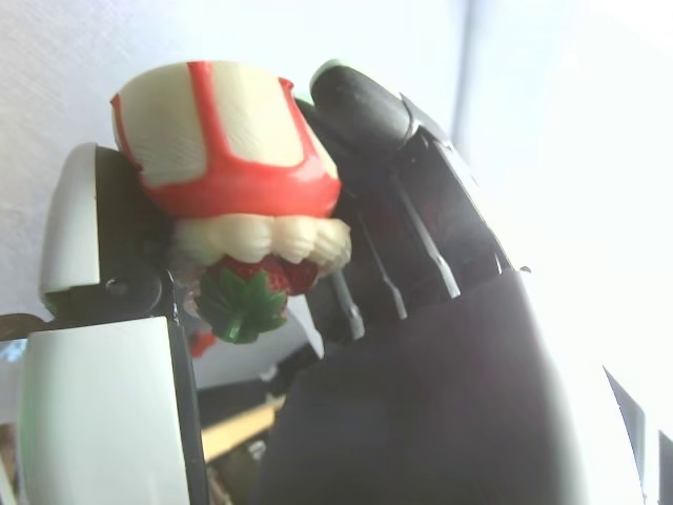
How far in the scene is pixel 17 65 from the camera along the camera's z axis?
13.9 centimetres

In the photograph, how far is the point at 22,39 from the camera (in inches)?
5.25

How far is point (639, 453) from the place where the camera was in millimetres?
473

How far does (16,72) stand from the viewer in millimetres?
140

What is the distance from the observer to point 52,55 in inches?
5.66

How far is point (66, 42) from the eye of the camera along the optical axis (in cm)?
14.3

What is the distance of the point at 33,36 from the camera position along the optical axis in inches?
5.30

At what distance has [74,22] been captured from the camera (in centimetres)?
14.0
